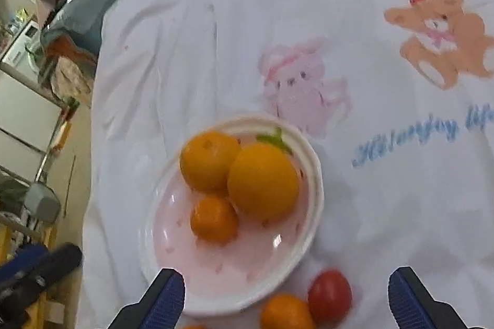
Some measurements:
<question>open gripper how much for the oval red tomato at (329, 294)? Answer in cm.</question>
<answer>3.0 cm</answer>
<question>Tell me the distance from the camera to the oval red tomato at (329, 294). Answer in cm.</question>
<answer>20.7 cm</answer>
